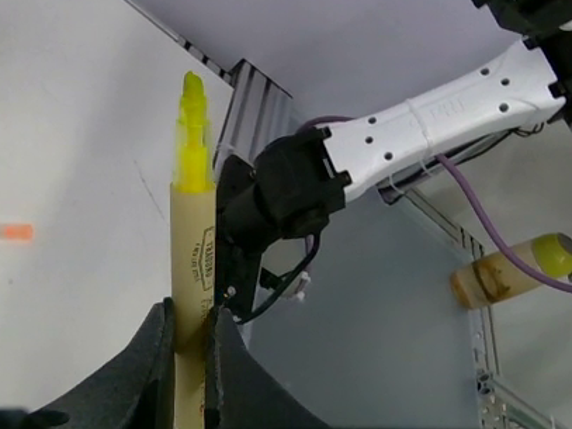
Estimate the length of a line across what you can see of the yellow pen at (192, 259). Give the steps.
Actual size ≈ 1.0 cm
Endpoints: (172, 259), (214, 259)
Apparent size = 214 - 172 = 42 px
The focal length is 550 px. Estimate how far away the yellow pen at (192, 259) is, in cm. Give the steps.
Depth = focal length * actual size / apparent size = 550 * 1.0 / 42 = 13.1 cm
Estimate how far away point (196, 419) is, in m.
0.155
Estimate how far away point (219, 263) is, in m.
0.548
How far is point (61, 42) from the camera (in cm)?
56.3
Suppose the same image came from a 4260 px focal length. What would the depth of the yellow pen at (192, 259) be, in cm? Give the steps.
Depth = focal length * actual size / apparent size = 4260 * 1.0 / 42 = 101.4 cm
